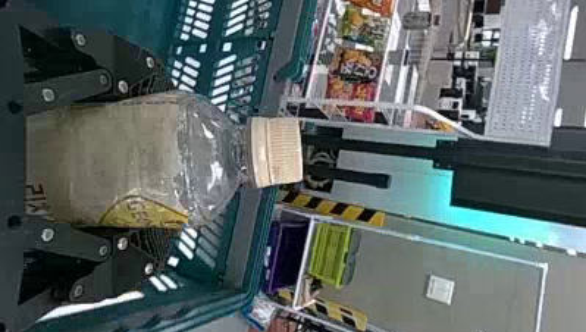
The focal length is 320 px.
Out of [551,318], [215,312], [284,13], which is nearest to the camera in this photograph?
[215,312]

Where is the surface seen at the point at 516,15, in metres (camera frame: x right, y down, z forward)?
(0.829, -0.560, 1.170)

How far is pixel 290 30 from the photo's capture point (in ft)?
1.23

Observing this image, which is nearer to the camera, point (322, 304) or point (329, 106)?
point (329, 106)

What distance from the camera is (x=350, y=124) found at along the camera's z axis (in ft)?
4.56

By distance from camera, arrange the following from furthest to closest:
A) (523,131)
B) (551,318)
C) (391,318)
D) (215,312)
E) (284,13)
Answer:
(391,318) → (551,318) → (523,131) → (284,13) → (215,312)

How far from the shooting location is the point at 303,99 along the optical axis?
1.22m

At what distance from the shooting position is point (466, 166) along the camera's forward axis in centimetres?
116.1

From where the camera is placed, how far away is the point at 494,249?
1.68 m

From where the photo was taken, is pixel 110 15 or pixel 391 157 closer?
pixel 110 15

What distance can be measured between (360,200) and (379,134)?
0.45 m

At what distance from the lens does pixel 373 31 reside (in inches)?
54.65

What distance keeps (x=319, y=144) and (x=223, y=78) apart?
1.03 meters

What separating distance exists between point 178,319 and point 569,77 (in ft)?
22.59

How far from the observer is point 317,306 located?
2066 mm

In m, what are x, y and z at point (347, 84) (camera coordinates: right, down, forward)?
(0.235, -0.353, 1.376)

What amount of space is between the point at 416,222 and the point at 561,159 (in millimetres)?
970

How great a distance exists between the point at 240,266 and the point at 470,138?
111.1cm

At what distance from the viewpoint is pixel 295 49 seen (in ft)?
1.21

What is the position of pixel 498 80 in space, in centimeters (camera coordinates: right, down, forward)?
(75.7, -31.7, 116.3)

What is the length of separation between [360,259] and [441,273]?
0.47m

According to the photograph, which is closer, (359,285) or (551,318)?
(551,318)

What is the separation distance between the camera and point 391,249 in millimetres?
1952
